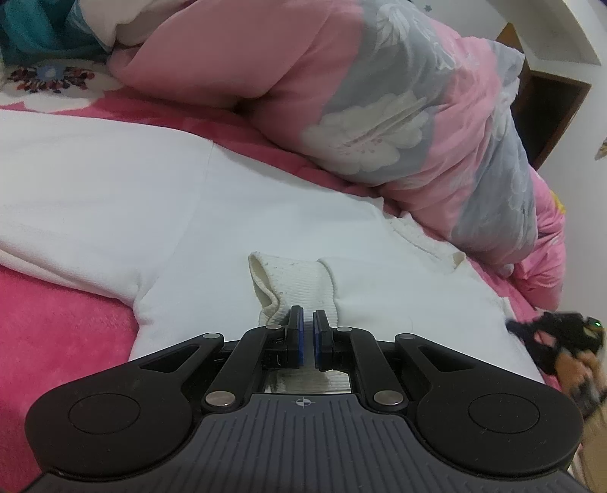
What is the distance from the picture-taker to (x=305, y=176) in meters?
0.30

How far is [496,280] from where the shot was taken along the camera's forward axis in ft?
1.70

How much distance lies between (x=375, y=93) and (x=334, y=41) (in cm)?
6.4

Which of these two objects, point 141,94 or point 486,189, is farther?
point 486,189

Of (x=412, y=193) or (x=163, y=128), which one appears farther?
(x=412, y=193)

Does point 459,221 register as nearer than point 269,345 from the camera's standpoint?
No

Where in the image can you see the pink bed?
(57, 322)

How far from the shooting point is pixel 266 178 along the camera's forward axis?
247mm

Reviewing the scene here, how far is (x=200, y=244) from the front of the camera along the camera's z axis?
14.5cm

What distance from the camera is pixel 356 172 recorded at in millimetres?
320

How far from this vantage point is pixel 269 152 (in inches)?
11.43

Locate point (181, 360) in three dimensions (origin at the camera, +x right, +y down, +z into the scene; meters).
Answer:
(-0.039, 0.036, 0.078)

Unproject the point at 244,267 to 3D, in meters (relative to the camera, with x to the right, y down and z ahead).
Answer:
(-0.032, 0.011, 0.150)

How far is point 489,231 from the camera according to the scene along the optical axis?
16.44 inches

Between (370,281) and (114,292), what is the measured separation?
6.29 inches

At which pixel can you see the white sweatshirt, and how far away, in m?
(159, 197), 0.156 m

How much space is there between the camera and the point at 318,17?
16.6 centimetres

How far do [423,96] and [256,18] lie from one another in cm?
17.6

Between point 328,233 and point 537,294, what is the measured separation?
28.79 inches
